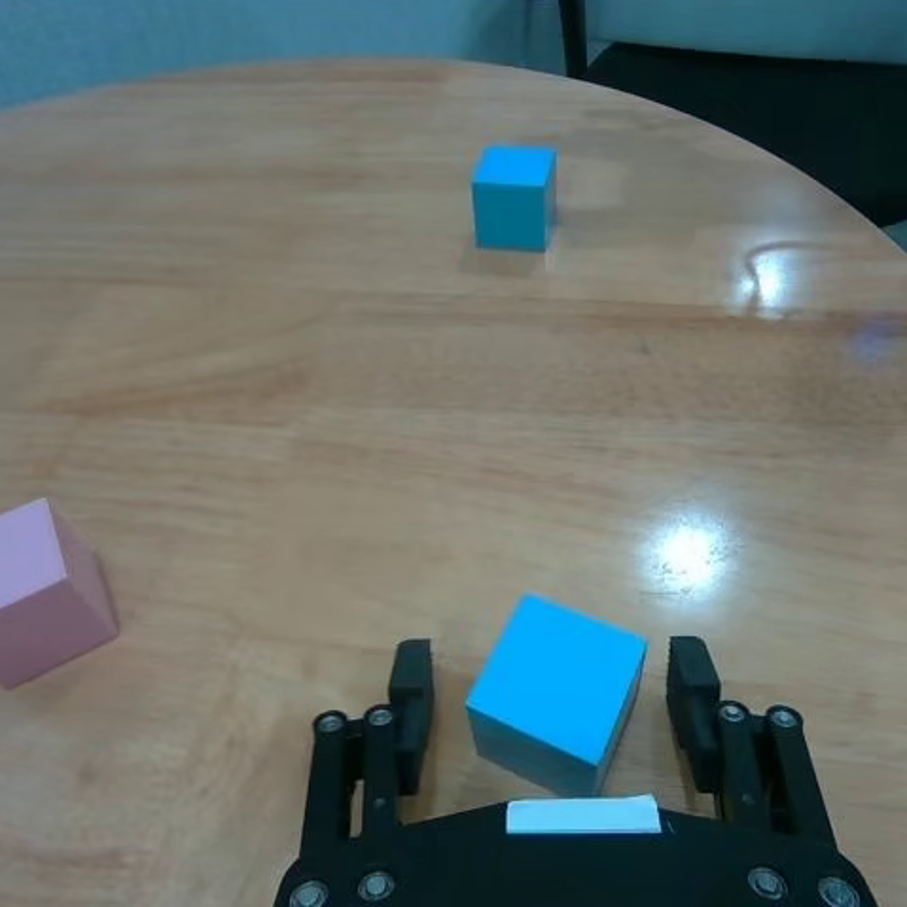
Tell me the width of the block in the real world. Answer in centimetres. 3.0 cm
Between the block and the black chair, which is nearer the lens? the block
